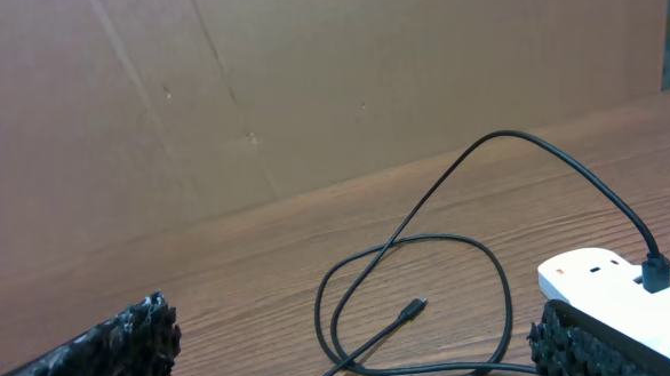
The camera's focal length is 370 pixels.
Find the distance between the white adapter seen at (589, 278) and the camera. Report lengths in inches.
11.2
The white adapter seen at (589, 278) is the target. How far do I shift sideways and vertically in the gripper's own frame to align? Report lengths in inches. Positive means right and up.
(6.9, -4.5)
